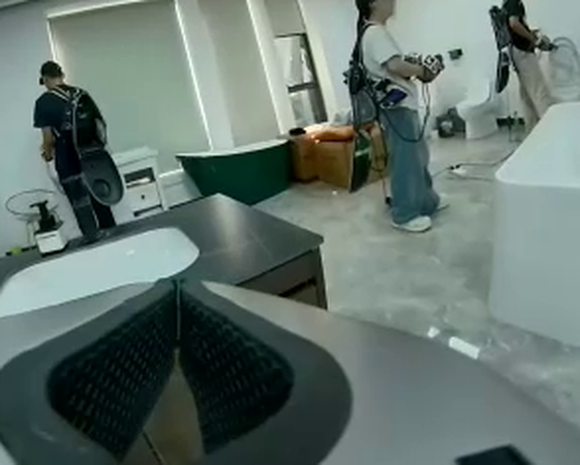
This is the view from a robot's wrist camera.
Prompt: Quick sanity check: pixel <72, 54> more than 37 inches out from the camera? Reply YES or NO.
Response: YES.

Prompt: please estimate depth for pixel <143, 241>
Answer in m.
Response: 0.673 metres.

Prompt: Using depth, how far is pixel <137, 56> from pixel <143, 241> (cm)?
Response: 297.9 centimetres.

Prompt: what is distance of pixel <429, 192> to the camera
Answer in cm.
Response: 209.6 centimetres.

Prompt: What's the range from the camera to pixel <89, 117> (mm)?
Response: 1773 millimetres.

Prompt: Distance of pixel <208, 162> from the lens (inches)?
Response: 107.8 inches.

